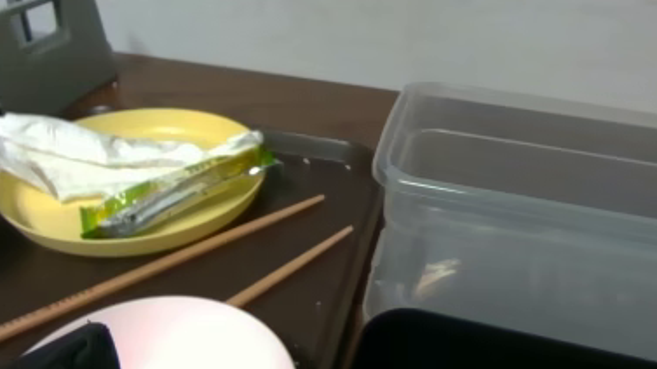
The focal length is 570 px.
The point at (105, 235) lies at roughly 36.7 cm from the camera.
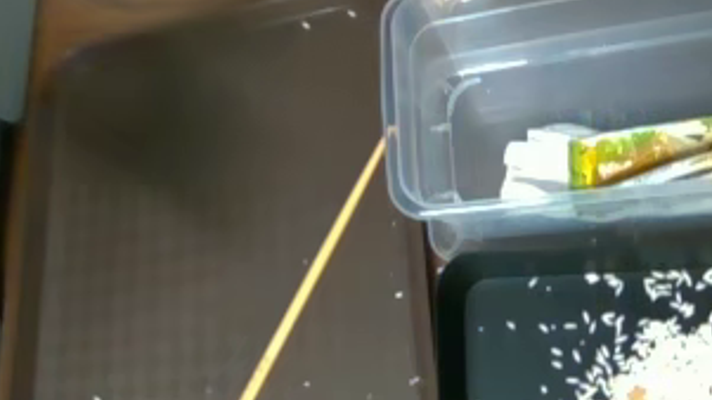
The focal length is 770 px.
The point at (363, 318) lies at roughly 48.2 cm from the camera.
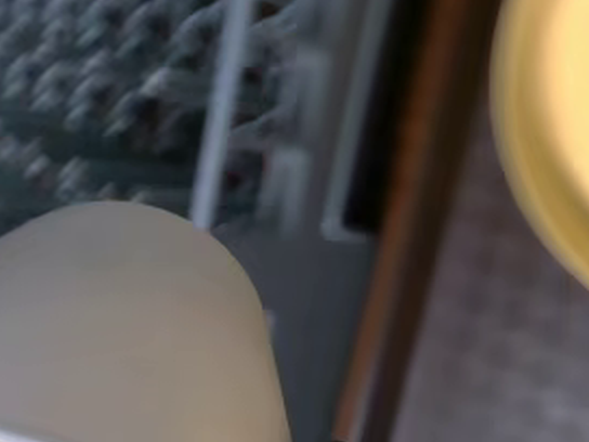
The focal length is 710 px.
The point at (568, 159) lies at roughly 25.8 cm from the camera.
